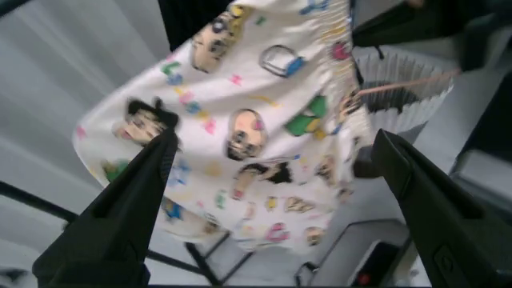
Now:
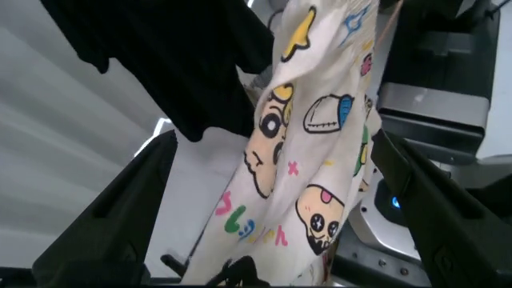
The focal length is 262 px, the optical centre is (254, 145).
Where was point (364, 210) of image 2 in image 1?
[414, 273]
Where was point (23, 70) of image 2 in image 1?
[122, 43]
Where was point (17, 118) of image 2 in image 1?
[104, 83]
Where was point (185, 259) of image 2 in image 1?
[205, 250]
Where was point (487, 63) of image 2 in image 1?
out of view
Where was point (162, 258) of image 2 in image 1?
[186, 242]
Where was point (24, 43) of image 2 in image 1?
[129, 21]
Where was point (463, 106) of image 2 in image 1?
out of view
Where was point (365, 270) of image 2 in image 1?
out of view
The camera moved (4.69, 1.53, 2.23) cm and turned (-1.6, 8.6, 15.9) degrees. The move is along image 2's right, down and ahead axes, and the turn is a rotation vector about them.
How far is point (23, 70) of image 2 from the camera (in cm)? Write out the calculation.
Match in image 1: (122, 43)
Lens distortion: too large to triangulate
Depth ≈ 98.6 cm
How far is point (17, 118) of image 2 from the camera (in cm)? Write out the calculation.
Match in image 1: (104, 83)
Lens distortion: too large to triangulate
Depth ≈ 102.3 cm
